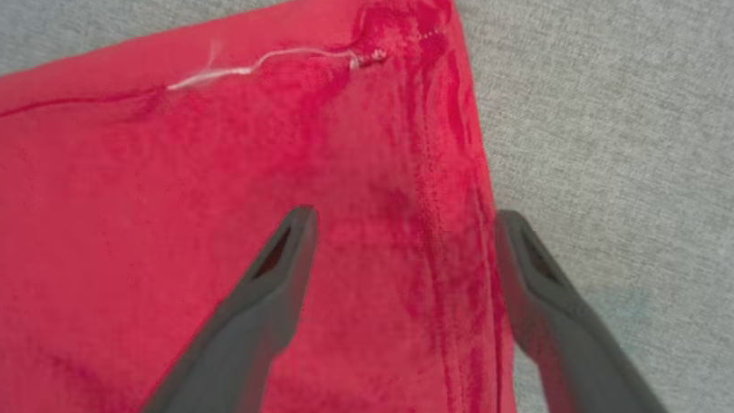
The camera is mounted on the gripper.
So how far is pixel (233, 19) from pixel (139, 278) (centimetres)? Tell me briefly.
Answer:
That's roughly 9.2 centimetres.
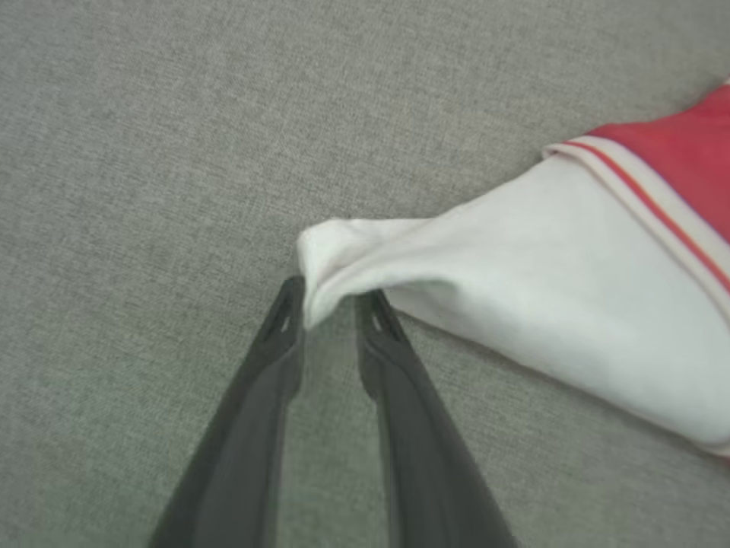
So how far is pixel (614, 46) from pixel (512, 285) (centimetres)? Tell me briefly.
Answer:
That's roughly 11.6 centimetres.
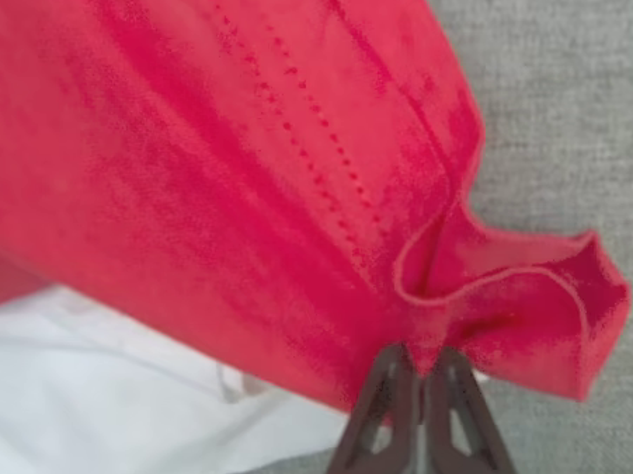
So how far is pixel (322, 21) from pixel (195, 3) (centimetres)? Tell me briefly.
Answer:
That's roughly 2.0 centimetres.
